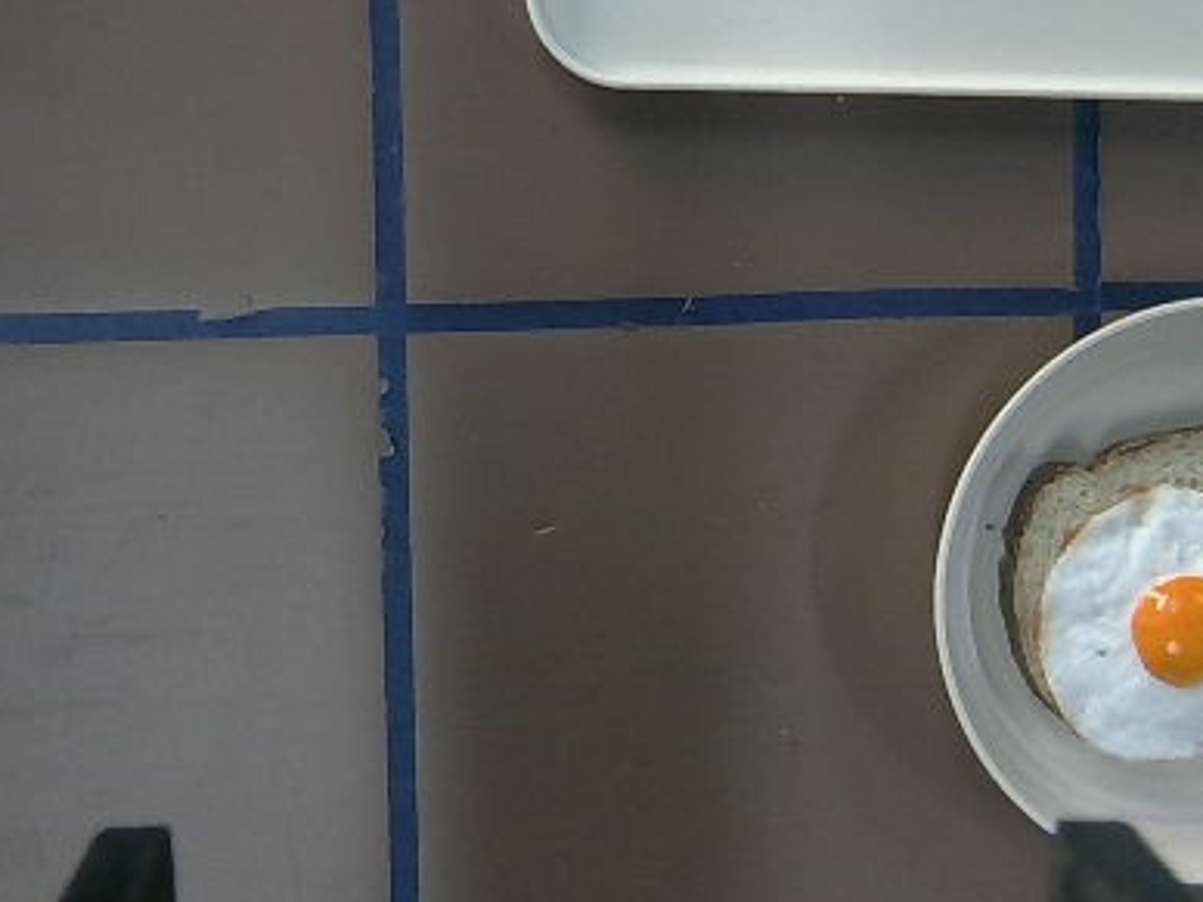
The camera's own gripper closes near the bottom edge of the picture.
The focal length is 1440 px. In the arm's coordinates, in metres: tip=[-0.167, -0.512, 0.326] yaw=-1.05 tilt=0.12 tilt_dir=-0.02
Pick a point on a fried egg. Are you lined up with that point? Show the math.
Fried egg: at (1179, 612)
Going straight down, the gripper lands at: (475, 506)
Error right in the picture ≈ 0.228 m
Error up in the picture ≈ -0.037 m
Picture right, in the arm's axes = (cos(yaw), sin(yaw)) = (cos(-1.05), sin(-1.05)) = (0.498, -0.867)
Picture up, in the arm's axes = (-sin(yaw), cos(yaw)) = (0.867, 0.498)
Move = error right × picture right + error up × picture up = 0.228 × (0.498, -0.867) + (-0.037) × (0.867, 0.498) = (0.081, -0.216) m
Target = tip + move = (-0.167, -0.512) + (0.081, -0.216) = (-0.086, -0.728) m
Distance to move = √(0.081² + (-0.216)²) = 0.231 m
Lined up (within 0.02 m)? 0.231 ≥ 0.02, so no
